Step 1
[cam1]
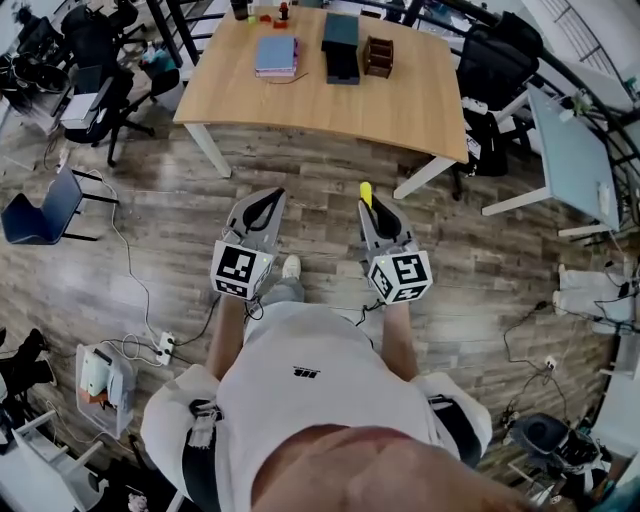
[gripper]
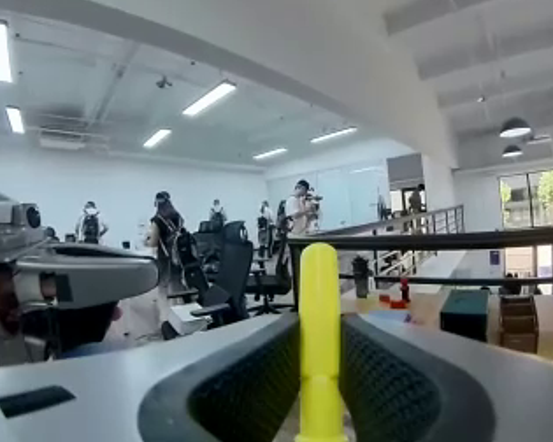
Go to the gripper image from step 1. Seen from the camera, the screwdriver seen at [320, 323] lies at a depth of eleven centimetres.
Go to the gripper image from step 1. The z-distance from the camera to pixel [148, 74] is three hundred eighty-two centimetres.
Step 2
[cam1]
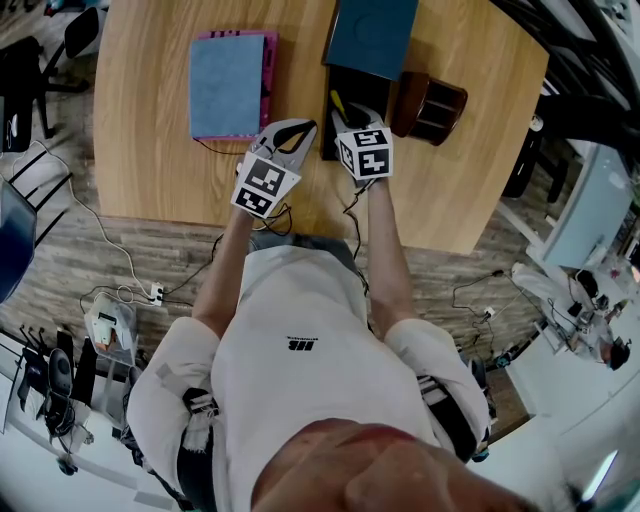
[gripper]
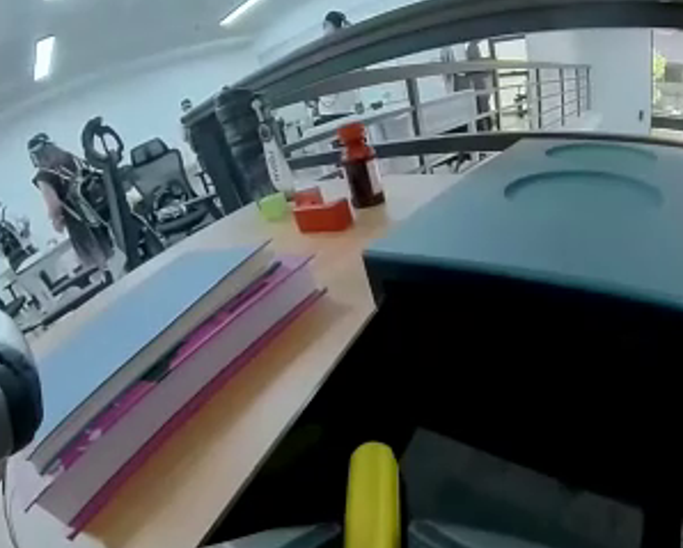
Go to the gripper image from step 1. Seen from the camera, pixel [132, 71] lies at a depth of three hundred sixty-three centimetres.
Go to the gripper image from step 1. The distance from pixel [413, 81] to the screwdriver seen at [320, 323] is five hundred four centimetres.
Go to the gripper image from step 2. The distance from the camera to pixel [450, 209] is seventeen centimetres.
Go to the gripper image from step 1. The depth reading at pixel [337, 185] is five hundred ninety-five centimetres.
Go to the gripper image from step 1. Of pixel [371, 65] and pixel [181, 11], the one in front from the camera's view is pixel [181, 11].
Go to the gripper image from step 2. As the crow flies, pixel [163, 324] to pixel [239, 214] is forty-eight centimetres.
